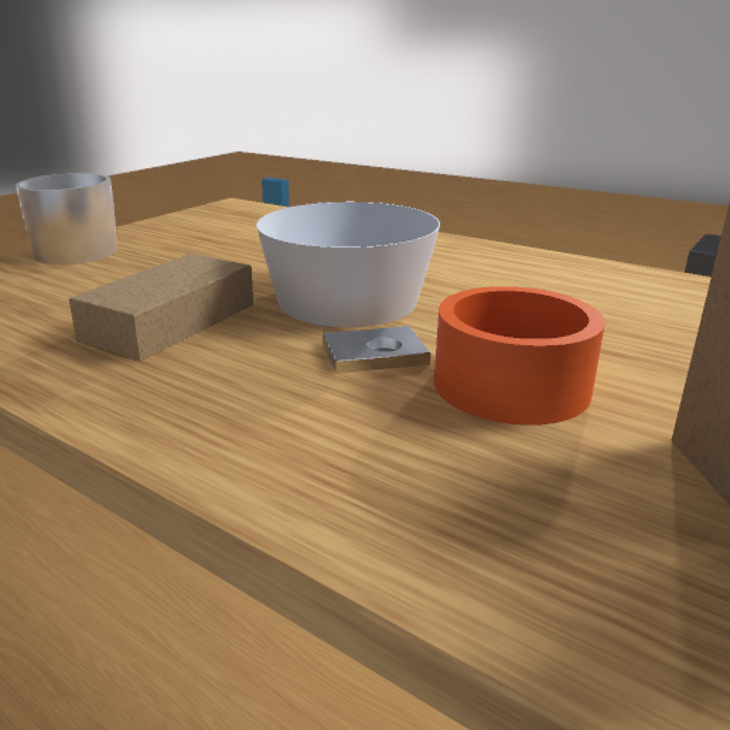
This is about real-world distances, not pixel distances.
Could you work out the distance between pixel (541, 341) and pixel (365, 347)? About 4.9 in.
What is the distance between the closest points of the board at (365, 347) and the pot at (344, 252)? About 0.9 in.
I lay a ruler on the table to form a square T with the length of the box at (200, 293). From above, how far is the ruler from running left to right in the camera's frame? About 29°.
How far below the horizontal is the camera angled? About 26°.
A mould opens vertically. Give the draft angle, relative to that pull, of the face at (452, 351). About 0°.
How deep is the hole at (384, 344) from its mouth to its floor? About 0.3 in.
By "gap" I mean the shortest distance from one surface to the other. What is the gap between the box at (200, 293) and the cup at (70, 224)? About 5.6 in.
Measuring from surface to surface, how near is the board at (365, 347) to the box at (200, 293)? About 3.5 in.
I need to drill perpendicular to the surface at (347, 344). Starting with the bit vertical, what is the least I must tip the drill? About 0°.
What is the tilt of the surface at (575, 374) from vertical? About 0°.
